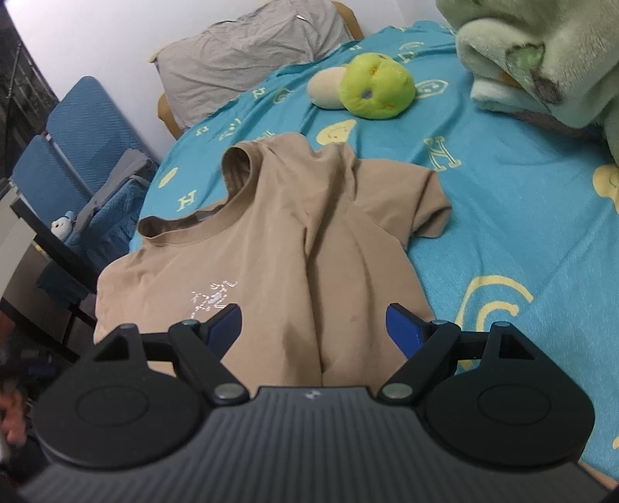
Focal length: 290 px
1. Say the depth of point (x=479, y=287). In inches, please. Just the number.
7
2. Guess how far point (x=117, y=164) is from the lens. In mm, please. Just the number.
1044
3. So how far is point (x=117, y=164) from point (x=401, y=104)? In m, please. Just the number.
1.22
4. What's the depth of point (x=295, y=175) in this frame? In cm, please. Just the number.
30
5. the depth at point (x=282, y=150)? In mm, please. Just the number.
337
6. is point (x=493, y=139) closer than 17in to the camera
Yes
